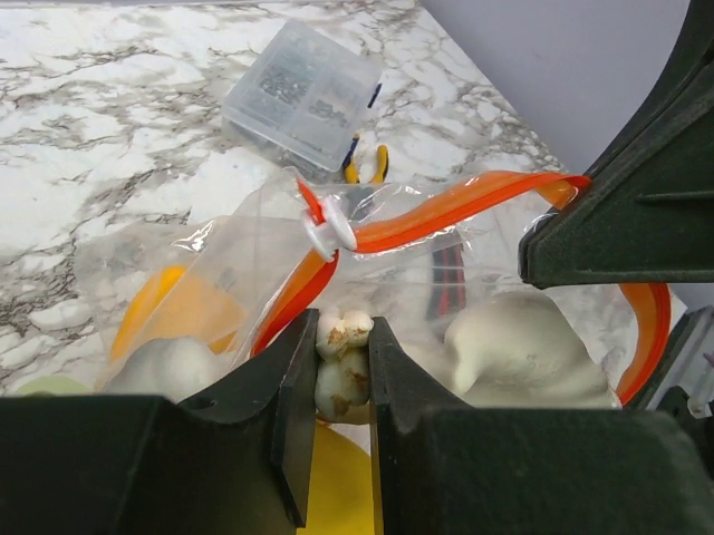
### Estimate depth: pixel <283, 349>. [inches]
4.2

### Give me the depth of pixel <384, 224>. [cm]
12.4

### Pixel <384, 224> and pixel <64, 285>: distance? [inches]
12.4

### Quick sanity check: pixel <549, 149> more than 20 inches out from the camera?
Yes

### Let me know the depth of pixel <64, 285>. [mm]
334

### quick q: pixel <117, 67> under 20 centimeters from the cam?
No

